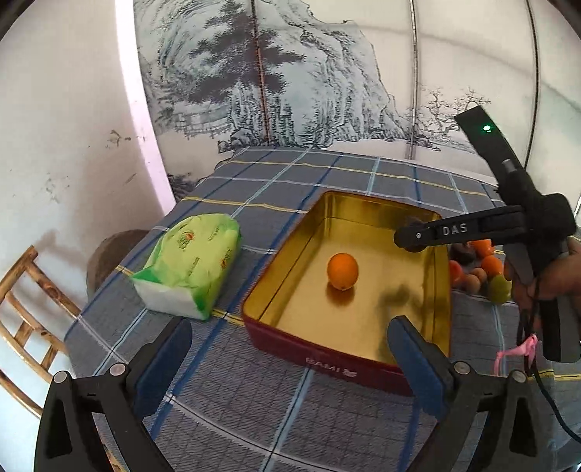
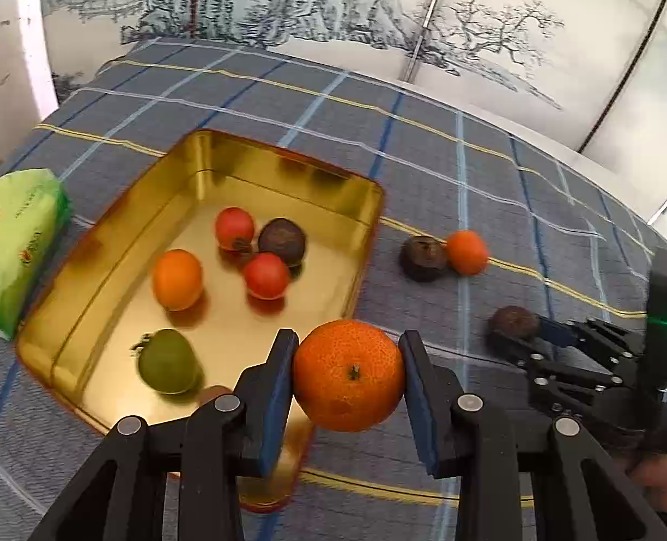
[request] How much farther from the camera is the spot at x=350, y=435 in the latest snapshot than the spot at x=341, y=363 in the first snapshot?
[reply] 3.4 cm
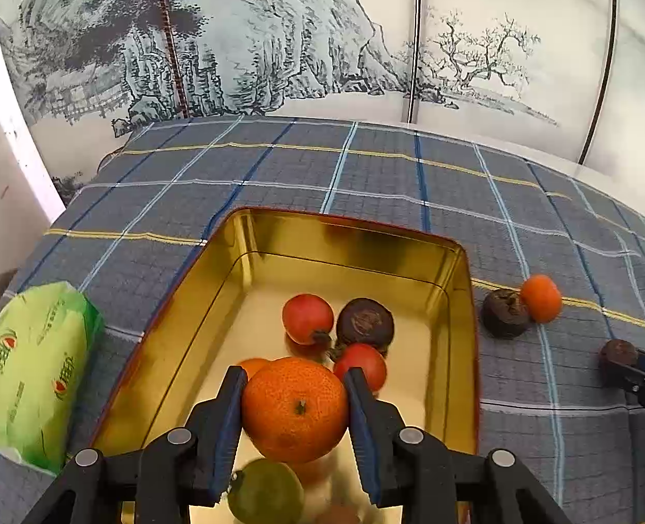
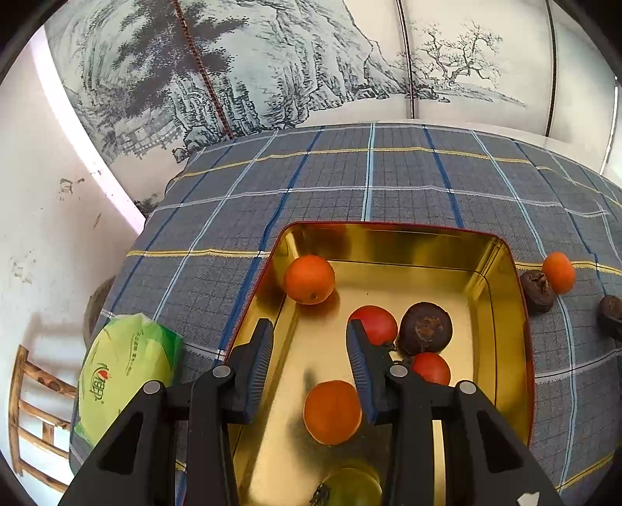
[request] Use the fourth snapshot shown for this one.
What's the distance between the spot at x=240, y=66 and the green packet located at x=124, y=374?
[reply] 62.3 cm
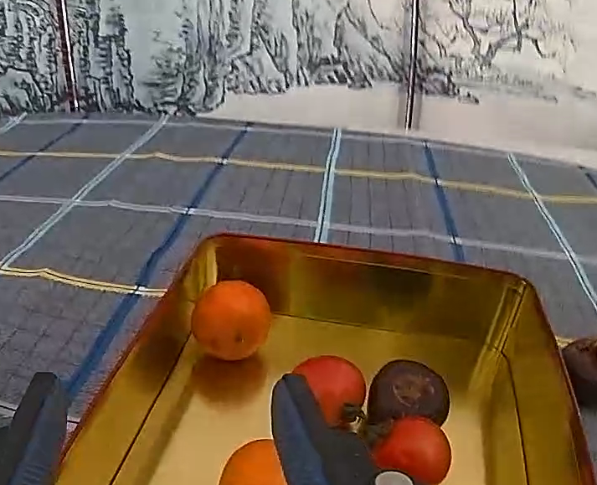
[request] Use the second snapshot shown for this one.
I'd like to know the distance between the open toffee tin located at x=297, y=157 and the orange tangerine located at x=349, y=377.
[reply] 20.7 cm
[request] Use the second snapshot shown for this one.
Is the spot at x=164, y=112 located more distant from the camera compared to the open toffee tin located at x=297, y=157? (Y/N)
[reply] Y
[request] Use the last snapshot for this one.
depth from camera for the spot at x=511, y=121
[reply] 74.8 cm
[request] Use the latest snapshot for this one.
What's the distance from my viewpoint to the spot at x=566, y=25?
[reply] 67.4 cm
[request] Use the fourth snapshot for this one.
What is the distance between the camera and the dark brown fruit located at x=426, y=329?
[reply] 13.7 cm
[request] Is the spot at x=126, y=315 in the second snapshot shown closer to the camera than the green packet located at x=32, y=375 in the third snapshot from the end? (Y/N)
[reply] N
